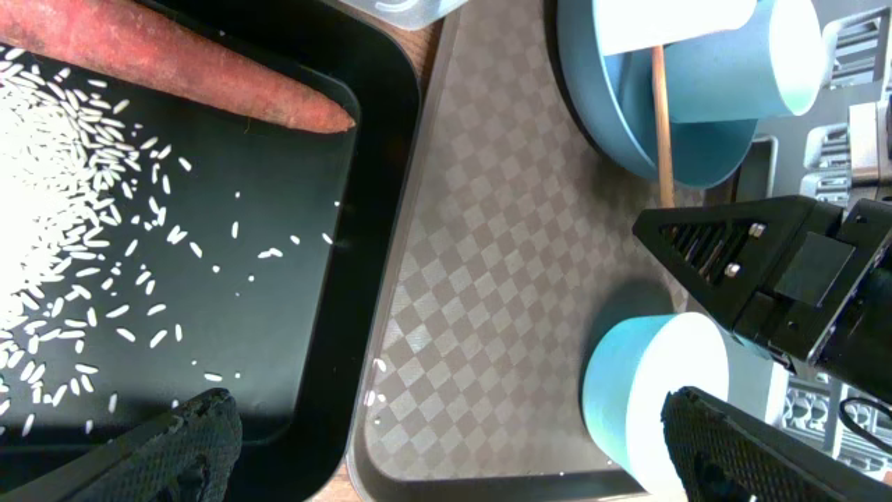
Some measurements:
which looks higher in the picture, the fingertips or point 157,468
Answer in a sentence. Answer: In the picture, the fingertips appear higher than point 157,468.
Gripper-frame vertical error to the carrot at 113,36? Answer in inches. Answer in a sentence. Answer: The gripper's vertical error to the carrot at 113,36, expressed in its own frame, is 2.8 inches up.
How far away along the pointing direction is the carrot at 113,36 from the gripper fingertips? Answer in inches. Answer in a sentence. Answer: The remaining forward travel before the fingers are even with the carrot at 113,36 is 3.4 inches.
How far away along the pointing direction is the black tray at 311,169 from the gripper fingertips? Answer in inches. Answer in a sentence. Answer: The remaining forward travel before the fingers are even with the black tray at 311,169 is 4.9 inches.
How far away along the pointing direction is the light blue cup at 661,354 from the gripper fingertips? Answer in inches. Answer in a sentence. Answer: The remaining forward travel before the fingers are even with the light blue cup at 661,354 is 5.9 inches.
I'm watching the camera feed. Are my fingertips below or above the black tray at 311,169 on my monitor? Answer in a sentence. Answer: The fingertips appear below the black tray at 311,169 in the photo.
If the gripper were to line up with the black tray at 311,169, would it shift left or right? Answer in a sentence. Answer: For alignment with the black tray at 311,169, the direction of travel is left.
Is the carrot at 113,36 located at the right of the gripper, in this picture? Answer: no
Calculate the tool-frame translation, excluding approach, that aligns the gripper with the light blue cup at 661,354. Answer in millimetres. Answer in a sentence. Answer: The alignment correction needed for the light blue cup at 661,354 in the gripper's frame is 130 millimetres right and 105 millimetres down.
